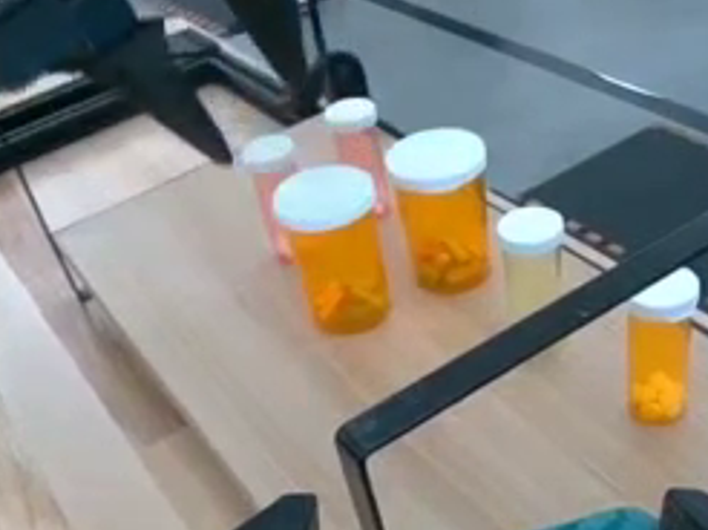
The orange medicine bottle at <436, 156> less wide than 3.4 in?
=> yes
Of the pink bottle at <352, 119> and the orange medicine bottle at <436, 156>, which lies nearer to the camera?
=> the orange medicine bottle
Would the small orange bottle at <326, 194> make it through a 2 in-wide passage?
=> yes
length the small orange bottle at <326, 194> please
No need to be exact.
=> 3 in
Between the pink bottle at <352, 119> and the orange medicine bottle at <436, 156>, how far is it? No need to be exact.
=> 3 in
